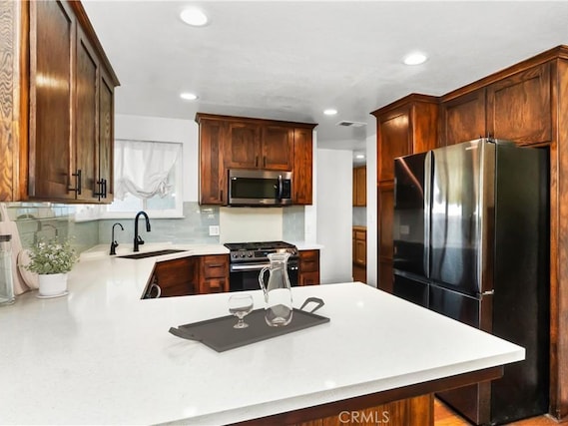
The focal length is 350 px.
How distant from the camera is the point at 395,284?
288cm

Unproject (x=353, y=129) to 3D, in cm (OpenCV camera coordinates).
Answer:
(87, -104, 433)

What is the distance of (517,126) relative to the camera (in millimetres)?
2381

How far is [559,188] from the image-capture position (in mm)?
2122

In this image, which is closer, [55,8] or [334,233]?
[55,8]

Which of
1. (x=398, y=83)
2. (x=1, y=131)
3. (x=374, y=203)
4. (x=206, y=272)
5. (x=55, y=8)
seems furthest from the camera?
(x=374, y=203)

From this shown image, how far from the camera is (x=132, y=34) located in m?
2.03

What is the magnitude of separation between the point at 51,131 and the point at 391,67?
6.84 feet

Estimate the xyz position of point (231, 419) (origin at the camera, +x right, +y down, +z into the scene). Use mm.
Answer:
(-112, 441, 754)

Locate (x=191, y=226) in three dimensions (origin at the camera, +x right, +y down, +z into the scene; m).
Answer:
(-1.05, 0.16, 4.03)

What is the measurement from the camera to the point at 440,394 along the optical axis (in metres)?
2.40

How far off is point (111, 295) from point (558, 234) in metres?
2.57

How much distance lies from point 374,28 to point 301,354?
173 centimetres

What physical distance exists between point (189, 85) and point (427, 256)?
89.3 inches

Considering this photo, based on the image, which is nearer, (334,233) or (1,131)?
(1,131)

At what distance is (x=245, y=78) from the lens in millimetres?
2687

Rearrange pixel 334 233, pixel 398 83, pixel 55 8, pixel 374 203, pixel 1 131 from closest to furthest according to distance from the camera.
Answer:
pixel 1 131 < pixel 55 8 < pixel 398 83 < pixel 374 203 < pixel 334 233

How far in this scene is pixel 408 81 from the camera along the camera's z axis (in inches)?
106

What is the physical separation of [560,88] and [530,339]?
157 cm

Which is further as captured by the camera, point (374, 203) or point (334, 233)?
point (334, 233)

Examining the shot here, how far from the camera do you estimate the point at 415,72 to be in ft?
8.24

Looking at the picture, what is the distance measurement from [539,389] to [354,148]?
4095 mm

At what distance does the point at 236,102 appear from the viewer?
10.8 ft
